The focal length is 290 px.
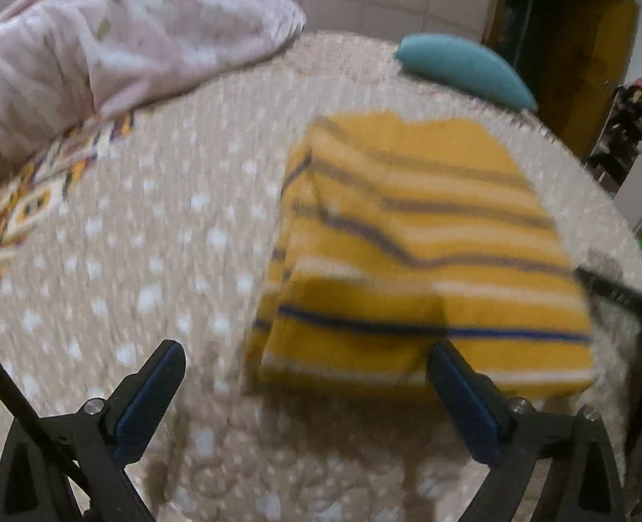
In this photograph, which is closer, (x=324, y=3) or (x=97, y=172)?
(x=97, y=172)

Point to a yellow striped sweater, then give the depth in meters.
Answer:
(411, 252), 0.141 meters

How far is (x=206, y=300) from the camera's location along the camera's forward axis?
6.35 inches

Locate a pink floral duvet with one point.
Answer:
(86, 47)

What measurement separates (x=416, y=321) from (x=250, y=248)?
0.12 meters

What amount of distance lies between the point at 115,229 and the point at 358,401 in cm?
20.6

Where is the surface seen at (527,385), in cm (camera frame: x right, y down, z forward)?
(10.2, 6.1, 10.9)

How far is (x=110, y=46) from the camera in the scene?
25.9 centimetres

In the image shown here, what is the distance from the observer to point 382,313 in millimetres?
119

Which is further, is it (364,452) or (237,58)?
(237,58)

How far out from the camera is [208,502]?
0.09 m

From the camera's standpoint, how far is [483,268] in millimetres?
134

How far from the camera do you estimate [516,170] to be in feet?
0.66

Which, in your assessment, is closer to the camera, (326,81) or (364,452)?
(364,452)

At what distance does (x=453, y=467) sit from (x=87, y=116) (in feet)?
2.04

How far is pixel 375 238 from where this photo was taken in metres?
0.13

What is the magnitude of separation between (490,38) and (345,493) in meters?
3.31

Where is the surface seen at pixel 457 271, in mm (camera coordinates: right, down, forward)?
(67, 5, 134)

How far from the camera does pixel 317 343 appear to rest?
0.382 ft
